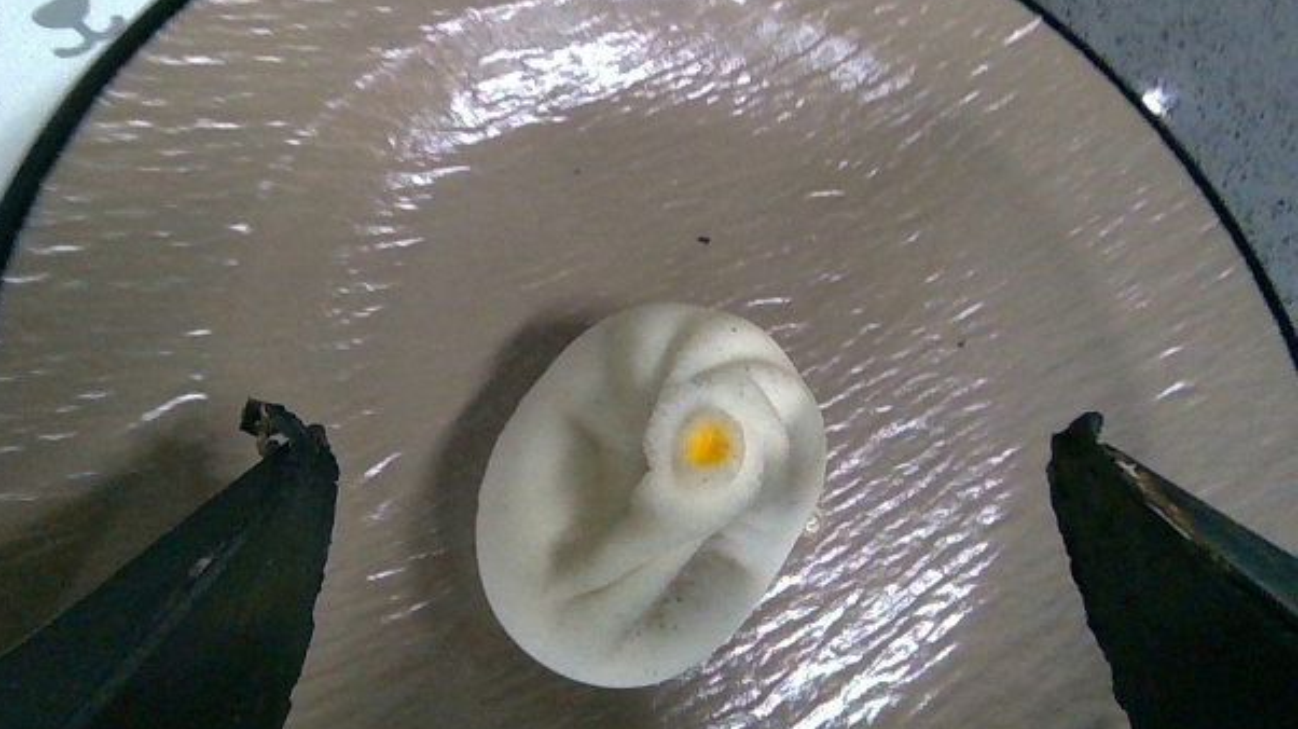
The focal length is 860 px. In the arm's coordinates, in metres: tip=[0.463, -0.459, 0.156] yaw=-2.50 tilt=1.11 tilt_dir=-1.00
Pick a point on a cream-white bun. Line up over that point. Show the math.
Cream-white bun: at (652, 492)
Spot straight below the gripper: (662, 488)
Gap right in the picture ≈ -0.001 m
Gap up in the picture ≈ 0.000 m
Picture right, in the arm's axes = (cos(yaw), sin(yaw)) = (cos(-2.50), sin(-2.50)) = (-0.801, -0.598)
Picture up, in the arm's axes = (-sin(yaw), cos(yaw)) = (0.598, -0.801)
Move = gap right · picture right + gap up · picture up = -0.001 · (-0.801, -0.598) + 0.000 · (0.598, -0.801) = (0.001, 0.001) m
Target = tip + move = (0.463, -0.459) + (0.001, 0.001) = (0.464, -0.458) m
Distance to move = √(0.001² + 0.001²) = 0.001 m
Lined up to begin with (within 0.02 m)? 0.001 < 0.02, so yes
